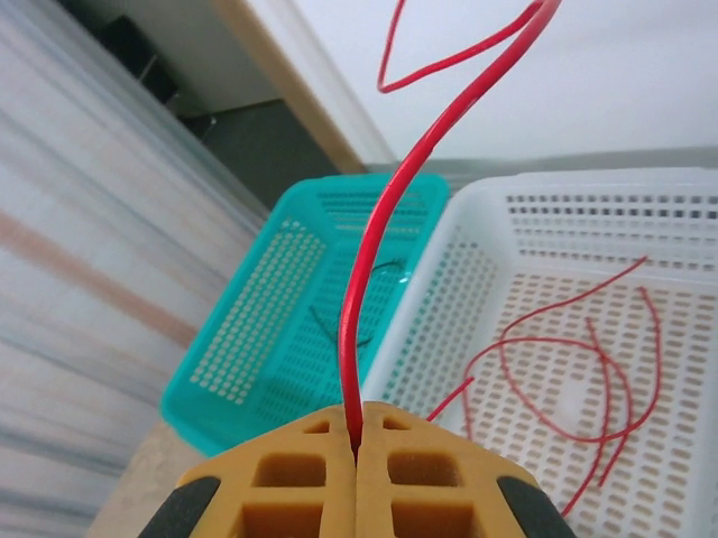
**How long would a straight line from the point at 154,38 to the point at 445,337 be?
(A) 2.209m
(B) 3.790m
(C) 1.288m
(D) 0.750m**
(B) 3.790m

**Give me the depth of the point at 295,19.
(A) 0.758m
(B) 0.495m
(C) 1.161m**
(B) 0.495m

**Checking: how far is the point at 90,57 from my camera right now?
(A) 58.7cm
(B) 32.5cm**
(A) 58.7cm

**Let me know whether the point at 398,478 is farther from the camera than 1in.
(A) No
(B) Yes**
(B) Yes

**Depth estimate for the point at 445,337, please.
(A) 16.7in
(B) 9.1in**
(A) 16.7in

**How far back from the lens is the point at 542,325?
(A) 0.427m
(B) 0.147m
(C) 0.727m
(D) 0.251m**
(A) 0.427m

